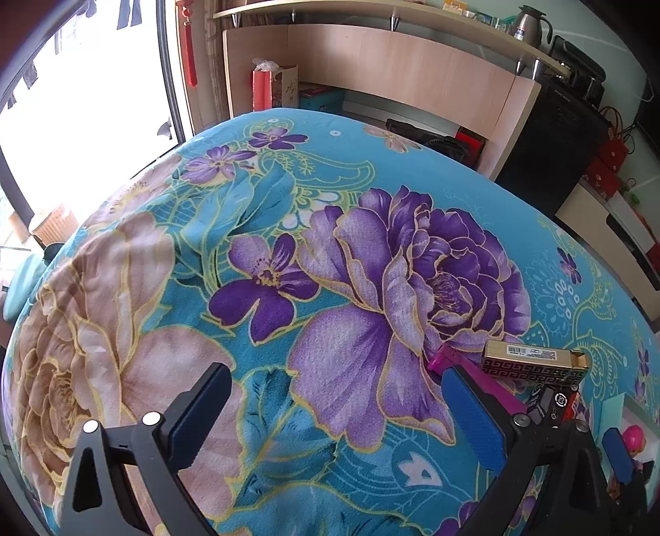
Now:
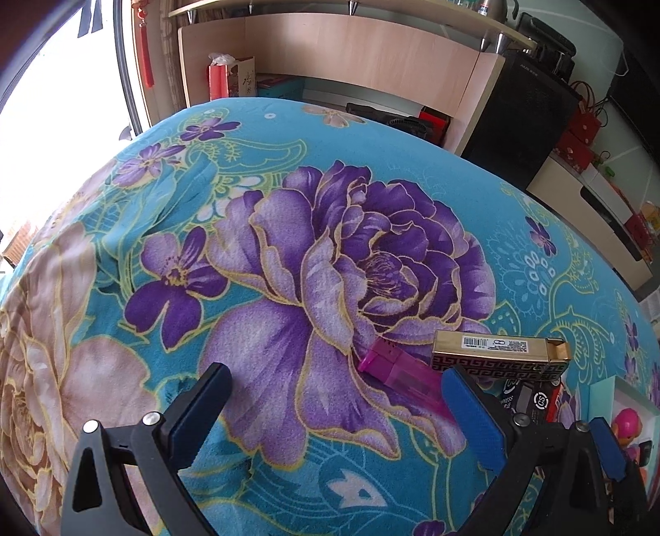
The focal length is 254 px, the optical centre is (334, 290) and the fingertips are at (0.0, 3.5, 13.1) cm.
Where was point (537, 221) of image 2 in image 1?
[567, 252]
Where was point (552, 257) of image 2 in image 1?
[577, 286]
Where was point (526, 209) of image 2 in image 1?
[558, 240]
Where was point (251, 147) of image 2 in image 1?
[323, 163]
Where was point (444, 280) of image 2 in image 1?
[492, 300]
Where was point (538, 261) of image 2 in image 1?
[566, 288]
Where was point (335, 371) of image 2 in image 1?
[409, 369]
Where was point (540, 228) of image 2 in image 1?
[569, 258]
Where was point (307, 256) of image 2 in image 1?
[386, 271]
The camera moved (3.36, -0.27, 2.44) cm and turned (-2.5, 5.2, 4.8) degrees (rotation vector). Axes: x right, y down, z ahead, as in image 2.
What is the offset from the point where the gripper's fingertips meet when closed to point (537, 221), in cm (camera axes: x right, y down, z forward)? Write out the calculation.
In image 1: (567, 252)
Lens distortion: too large to triangulate
Estimated depth ≈ 20.0 cm
Right of the camera ≈ 21.7 cm
Down from the camera ≈ -7.4 cm
From the fingertips = (right, down, depth) - fingertips = (21.7, -7.4, 20.0) - (0.0, 3.5, 13.1) = (21.7, -10.9, 6.9) cm
Between the fingers? no
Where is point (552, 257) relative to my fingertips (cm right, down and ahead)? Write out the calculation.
In image 1: (577, 286)
Lens distortion: too large to triangulate
Estimated depth ≈ 17.9 cm
Right of the camera ≈ 21.3 cm
Down from the camera ≈ -3.2 cm
From the fingertips = (right, down, depth) - fingertips = (21.3, -3.2, 17.9) - (0.0, 3.5, 13.1) = (21.3, -6.7, 4.8) cm
Between the fingers? no
